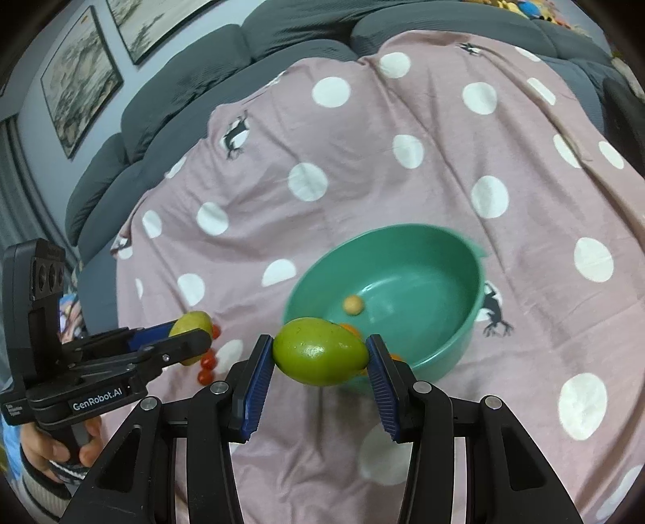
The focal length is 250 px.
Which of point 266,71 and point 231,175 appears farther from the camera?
point 266,71

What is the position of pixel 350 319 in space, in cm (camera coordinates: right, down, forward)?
(3.8, 5.6, 32.0)

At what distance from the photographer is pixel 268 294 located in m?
0.424

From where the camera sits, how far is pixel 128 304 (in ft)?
1.706

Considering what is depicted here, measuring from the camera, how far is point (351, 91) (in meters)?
0.350

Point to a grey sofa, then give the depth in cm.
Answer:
[182,89], 50.0 cm

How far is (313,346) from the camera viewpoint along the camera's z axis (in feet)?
0.339

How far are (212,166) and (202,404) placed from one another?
0.480 metres

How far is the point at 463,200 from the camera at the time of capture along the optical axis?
1.131 ft

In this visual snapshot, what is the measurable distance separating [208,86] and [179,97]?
0.102 meters

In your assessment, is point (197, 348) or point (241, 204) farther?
point (241, 204)

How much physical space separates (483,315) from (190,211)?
53.3 centimetres

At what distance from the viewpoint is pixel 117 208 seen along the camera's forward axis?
2.127ft

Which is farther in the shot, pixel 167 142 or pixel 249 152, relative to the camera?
pixel 167 142

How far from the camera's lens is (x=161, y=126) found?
550 mm

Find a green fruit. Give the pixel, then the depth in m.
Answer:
(321, 352), 0.103 m

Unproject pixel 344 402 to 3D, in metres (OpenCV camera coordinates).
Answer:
(0.023, 0.128, 0.227)

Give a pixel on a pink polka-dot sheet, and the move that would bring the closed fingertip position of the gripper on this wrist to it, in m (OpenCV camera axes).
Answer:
[403,202], offset (0.147, -0.170, 0.286)

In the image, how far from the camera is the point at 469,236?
13.06 inches

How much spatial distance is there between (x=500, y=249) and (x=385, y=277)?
0.179 meters
